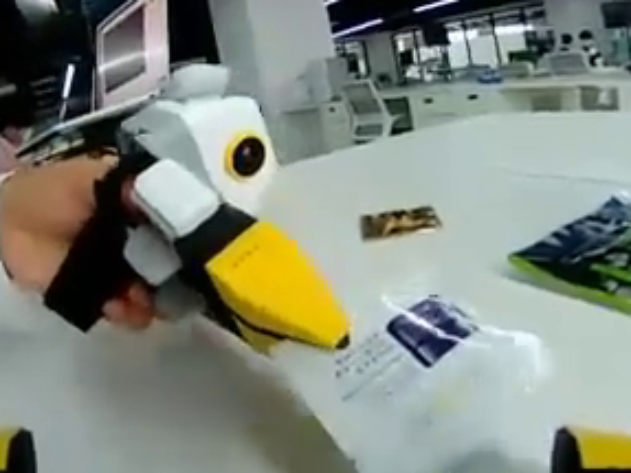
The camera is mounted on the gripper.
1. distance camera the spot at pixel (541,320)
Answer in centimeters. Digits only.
19.8
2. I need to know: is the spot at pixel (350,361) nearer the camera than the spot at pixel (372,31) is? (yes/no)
Yes
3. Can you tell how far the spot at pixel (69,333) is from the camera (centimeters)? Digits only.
28.7
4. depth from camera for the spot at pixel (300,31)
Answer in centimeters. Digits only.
447.4
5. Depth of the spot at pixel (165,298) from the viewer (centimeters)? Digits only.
18.4
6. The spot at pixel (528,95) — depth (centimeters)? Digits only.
248.3
